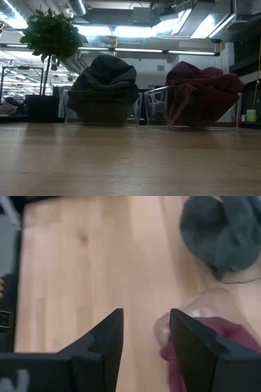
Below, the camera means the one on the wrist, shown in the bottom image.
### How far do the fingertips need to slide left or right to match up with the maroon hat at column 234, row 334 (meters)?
0.169m right

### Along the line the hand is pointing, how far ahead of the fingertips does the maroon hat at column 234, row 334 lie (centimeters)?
16.6cm

